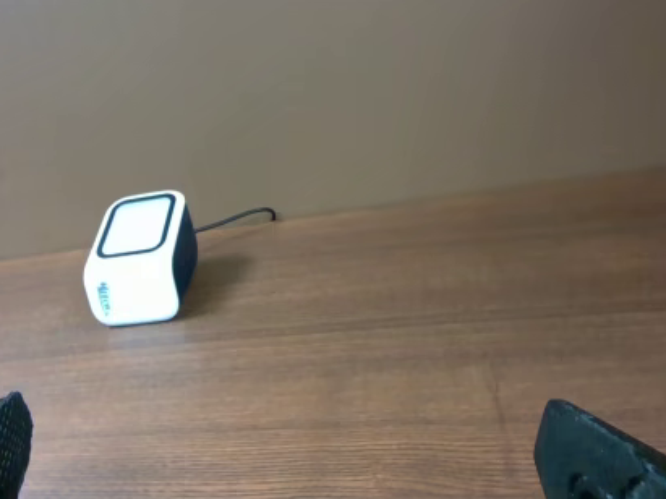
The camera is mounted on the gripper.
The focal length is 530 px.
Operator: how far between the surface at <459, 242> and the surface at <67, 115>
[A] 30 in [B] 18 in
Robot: [B] 18 in
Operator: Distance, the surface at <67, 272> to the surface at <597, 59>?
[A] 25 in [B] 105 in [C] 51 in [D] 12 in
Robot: [A] 25 in
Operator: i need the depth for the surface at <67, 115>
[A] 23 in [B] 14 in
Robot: [A] 23 in
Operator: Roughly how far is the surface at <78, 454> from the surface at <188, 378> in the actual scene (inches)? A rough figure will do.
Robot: 4 in
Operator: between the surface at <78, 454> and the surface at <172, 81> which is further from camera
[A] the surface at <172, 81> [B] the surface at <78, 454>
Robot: [A] the surface at <172, 81>
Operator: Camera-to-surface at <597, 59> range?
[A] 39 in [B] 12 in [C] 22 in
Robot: [C] 22 in
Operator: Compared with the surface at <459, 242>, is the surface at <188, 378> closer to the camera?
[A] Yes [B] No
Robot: [A] Yes
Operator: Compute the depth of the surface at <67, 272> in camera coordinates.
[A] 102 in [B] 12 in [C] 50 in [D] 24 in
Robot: [D] 24 in
